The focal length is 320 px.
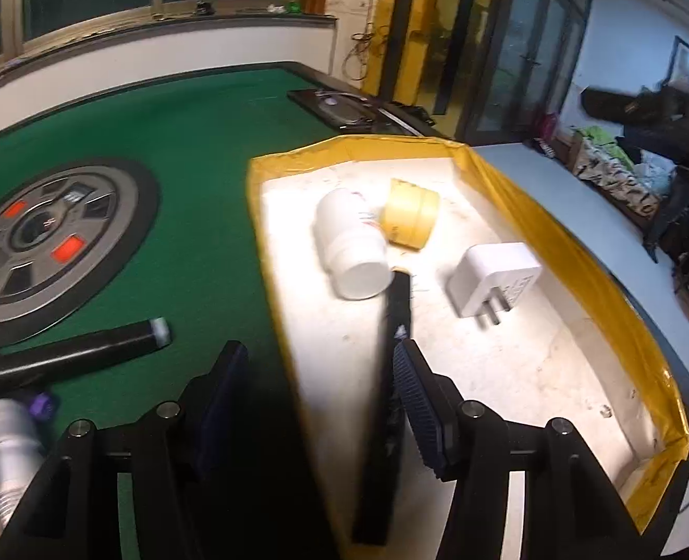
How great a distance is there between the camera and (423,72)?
1.201 meters

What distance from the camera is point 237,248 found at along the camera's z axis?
19.5 centimetres

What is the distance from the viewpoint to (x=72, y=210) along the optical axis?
18.8cm

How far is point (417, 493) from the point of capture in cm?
11.2

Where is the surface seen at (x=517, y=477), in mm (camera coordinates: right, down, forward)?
(85, 95, 117)

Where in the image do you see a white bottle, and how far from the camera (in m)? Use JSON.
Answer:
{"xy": [352, 244], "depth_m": 0.161}

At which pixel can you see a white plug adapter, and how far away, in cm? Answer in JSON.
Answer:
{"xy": [495, 281], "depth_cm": 15.9}

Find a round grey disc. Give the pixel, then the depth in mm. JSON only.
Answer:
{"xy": [44, 250], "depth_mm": 157}

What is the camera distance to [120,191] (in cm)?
21.4

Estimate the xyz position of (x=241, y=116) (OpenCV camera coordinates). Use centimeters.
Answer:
(-12.5, -20.1, 34.5)

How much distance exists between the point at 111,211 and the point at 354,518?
0.254 metres

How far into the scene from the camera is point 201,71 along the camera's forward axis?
504mm

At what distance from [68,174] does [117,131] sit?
0.356 feet

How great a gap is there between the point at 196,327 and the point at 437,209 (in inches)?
5.98

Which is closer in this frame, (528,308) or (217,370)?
(217,370)

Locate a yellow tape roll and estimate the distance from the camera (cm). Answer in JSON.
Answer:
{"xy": [411, 221], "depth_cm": 18.5}

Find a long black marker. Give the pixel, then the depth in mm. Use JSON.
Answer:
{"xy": [388, 406], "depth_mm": 129}

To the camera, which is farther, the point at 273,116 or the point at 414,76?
the point at 414,76

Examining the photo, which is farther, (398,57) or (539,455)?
(398,57)

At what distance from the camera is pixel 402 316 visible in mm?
159

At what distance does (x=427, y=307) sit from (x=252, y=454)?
121mm

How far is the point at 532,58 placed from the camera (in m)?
2.150
